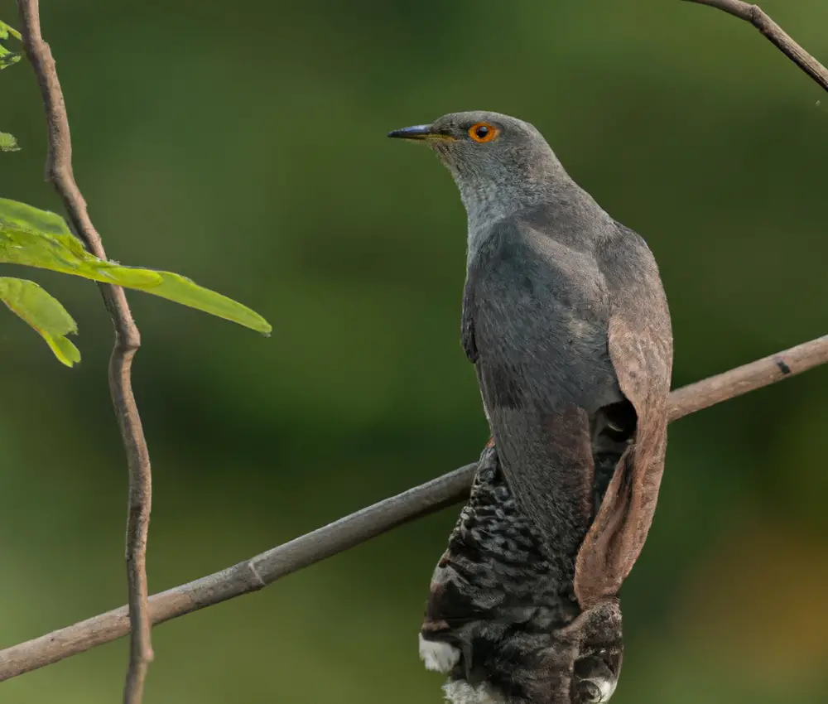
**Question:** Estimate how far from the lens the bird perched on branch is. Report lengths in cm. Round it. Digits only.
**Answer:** 60

